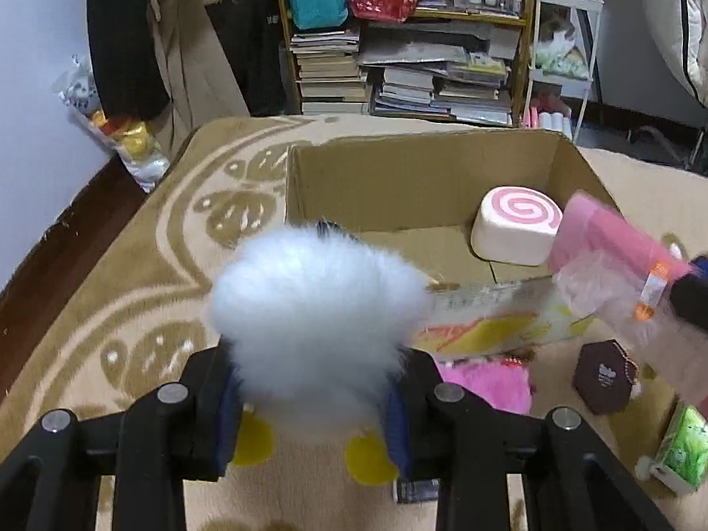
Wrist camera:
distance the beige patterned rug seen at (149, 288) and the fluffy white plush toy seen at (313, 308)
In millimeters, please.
348
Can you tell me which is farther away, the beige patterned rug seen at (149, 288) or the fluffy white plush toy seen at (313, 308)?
beige patterned rug
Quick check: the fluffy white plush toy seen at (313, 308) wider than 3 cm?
Yes.
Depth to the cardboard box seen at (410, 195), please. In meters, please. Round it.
0.34
